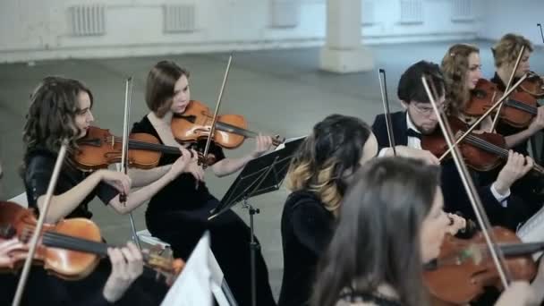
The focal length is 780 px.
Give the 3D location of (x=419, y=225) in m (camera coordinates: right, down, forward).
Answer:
(0.29, 0.14, 1.52)

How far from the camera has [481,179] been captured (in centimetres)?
329

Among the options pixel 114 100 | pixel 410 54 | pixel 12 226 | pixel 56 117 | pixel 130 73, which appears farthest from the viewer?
pixel 410 54

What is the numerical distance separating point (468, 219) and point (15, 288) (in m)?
1.45

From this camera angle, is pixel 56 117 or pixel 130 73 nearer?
pixel 56 117

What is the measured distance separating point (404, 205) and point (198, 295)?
1.65 feet

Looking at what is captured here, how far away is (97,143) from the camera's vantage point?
2920mm

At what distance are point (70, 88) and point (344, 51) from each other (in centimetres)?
651

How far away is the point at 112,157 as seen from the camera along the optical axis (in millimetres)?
2959

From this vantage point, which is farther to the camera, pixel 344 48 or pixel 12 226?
pixel 344 48

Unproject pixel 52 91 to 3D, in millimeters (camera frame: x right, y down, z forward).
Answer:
(-747, -208, 2646)

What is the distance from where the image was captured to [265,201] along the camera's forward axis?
4605 mm

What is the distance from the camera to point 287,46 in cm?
1087

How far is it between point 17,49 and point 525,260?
27.3ft

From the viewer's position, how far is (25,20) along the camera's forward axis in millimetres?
9297

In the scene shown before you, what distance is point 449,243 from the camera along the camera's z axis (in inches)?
82.1

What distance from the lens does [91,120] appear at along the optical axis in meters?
2.76

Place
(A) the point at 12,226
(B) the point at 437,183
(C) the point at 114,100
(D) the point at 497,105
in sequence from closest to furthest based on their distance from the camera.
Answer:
1. (B) the point at 437,183
2. (A) the point at 12,226
3. (D) the point at 497,105
4. (C) the point at 114,100

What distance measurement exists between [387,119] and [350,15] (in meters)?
6.21

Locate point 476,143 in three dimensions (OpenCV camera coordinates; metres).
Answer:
(0.82, -0.04, 3.12)

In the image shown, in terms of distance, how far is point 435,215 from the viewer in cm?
159

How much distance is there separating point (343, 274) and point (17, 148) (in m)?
4.47

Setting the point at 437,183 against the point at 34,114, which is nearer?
the point at 437,183
